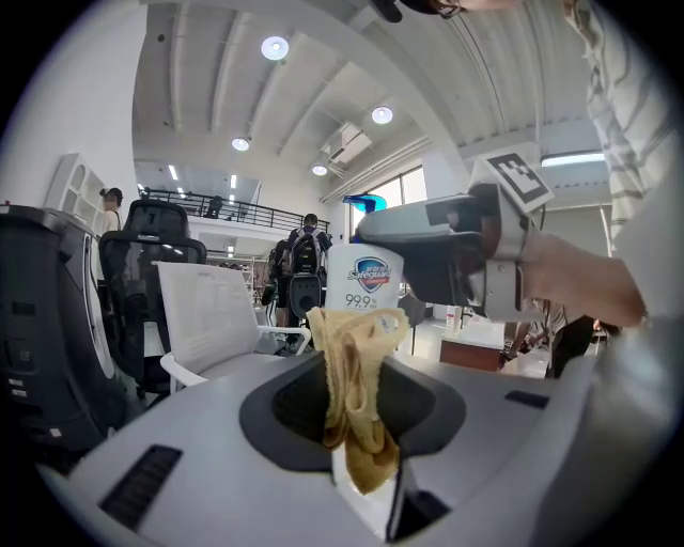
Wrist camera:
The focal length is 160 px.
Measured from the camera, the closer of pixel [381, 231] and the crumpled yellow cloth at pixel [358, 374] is the crumpled yellow cloth at pixel [358, 374].
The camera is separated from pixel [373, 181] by 17 ft.
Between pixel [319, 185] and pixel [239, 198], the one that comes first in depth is pixel [239, 198].
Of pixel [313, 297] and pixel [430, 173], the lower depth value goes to pixel [313, 297].
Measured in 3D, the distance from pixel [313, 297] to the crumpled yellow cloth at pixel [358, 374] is 5 ft.
